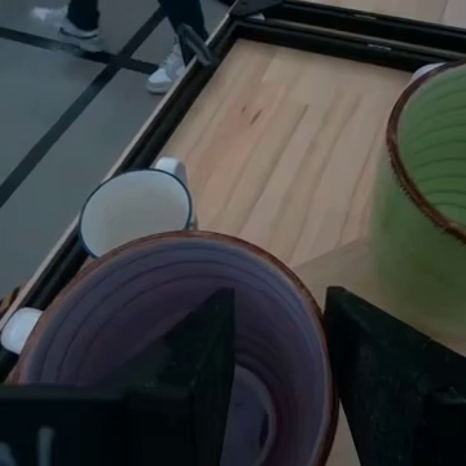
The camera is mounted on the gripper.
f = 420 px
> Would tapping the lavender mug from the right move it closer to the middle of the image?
no
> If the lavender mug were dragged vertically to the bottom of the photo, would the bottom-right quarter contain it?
no
